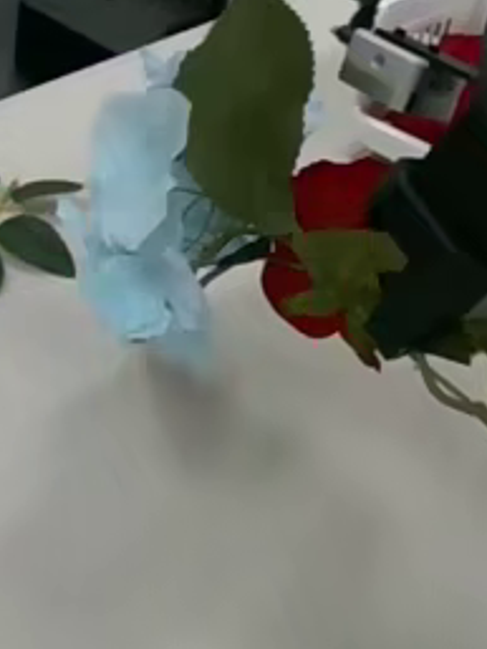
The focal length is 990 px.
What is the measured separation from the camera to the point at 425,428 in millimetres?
545

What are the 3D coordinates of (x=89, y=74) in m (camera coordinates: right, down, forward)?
(-0.119, -0.197, 0.806)

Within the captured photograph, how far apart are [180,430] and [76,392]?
5.5 centimetres

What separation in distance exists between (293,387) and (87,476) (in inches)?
5.23

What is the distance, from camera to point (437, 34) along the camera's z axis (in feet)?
2.85

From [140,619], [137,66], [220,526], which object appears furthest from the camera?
[137,66]

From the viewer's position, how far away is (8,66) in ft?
8.48

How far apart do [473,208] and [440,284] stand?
31 mm

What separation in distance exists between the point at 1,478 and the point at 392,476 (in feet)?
0.63

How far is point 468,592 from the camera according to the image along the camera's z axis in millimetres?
456

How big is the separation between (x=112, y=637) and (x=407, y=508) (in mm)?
165

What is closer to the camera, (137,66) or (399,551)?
(399,551)

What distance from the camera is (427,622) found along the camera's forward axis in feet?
1.44

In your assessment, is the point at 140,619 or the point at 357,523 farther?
the point at 357,523

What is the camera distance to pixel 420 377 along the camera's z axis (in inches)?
22.92

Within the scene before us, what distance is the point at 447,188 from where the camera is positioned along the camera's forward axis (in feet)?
1.20

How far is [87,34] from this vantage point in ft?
7.63

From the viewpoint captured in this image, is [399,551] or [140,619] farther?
[399,551]

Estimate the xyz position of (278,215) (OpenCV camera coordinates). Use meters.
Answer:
(0.015, -0.043, 0.393)

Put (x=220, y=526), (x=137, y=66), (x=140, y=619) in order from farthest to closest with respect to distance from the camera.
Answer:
(x=137, y=66)
(x=220, y=526)
(x=140, y=619)

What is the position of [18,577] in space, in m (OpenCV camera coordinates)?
(-0.090, 0.103, 0.417)

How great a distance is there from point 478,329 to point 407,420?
0.14m

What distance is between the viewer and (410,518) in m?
0.49
